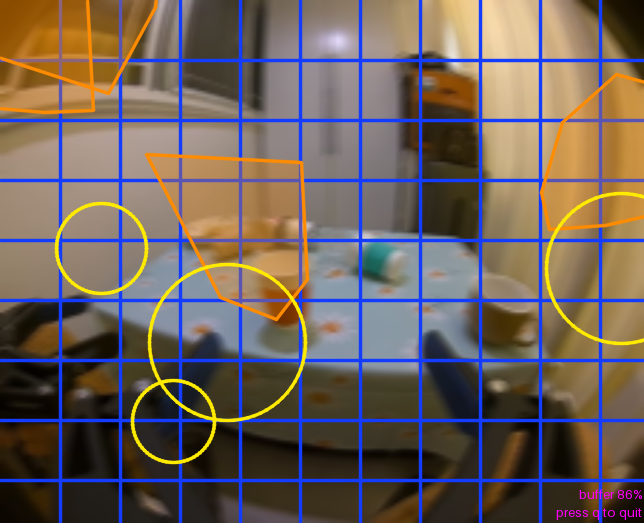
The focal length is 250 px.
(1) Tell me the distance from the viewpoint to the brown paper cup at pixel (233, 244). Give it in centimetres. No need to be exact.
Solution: Roughly 52 cm.
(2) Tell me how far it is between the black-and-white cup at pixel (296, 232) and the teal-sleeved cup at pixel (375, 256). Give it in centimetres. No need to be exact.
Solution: It comes to 21 cm.
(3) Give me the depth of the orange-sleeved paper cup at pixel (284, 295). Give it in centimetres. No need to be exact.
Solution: Close to 29 cm.
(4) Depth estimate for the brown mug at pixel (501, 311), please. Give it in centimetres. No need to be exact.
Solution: About 23 cm.
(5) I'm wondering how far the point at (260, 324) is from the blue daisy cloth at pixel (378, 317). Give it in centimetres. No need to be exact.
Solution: Somewhere around 17 cm.
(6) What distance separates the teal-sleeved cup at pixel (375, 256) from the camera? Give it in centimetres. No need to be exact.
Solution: Somewhere near 43 cm.
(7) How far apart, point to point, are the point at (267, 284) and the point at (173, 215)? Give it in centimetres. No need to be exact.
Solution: Roughly 88 cm.
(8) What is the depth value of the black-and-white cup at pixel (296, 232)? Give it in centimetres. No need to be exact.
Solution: 56 cm.
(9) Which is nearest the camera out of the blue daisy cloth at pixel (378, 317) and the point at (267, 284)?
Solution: Going with the point at (267, 284).
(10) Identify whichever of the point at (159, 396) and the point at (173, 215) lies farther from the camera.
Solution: The point at (173, 215) sits farther back.
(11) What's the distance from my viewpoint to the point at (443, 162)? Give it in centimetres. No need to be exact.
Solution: It's about 110 cm away.
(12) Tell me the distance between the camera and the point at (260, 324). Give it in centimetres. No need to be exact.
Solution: About 34 cm from the camera.
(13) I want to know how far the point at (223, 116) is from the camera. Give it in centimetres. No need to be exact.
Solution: Close to 113 cm.
